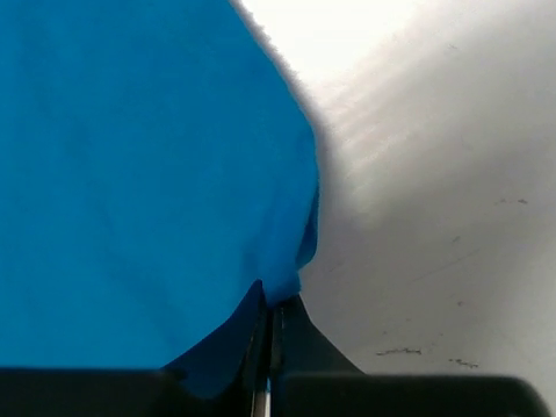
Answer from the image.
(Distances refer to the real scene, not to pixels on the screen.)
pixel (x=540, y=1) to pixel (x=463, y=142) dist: 0.038 m
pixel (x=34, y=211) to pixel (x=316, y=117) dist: 0.109 m
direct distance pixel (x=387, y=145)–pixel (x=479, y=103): 0.027 m
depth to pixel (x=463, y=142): 0.128 m
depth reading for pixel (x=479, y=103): 0.124 m
